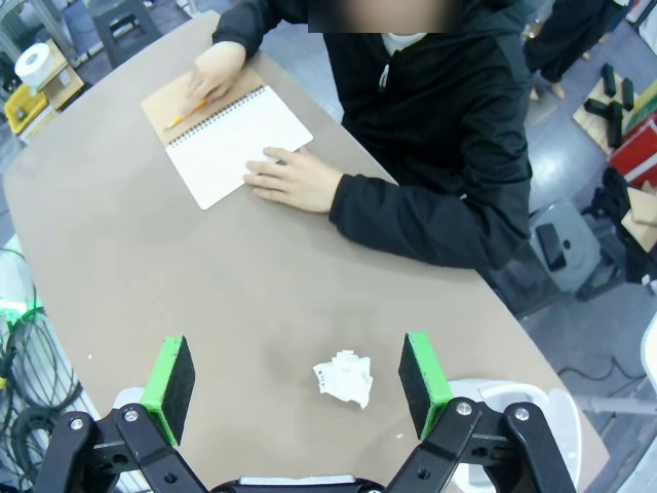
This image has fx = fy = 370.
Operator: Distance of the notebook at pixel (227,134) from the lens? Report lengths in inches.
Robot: That's 22.9 in.
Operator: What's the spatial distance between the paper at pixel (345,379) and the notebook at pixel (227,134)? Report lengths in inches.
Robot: 16.8 in
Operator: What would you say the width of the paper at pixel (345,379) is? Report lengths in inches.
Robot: About 3.1 in, judging by the image.
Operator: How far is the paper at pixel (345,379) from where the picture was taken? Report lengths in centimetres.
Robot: The camera is 48.3 cm from the paper at pixel (345,379).
